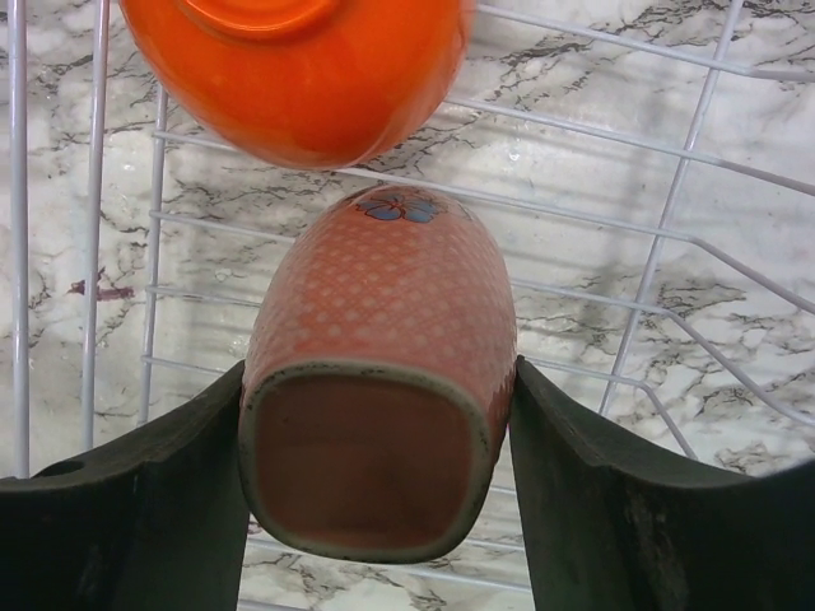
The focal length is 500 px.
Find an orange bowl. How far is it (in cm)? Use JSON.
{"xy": [310, 83], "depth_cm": 13.1}
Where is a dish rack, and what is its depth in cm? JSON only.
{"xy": [685, 153], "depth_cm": 18.1}
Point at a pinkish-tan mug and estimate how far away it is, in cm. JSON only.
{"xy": [380, 374], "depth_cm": 9.5}
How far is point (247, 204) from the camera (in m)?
0.21
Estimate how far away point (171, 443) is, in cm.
8.7
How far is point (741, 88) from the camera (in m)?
0.20
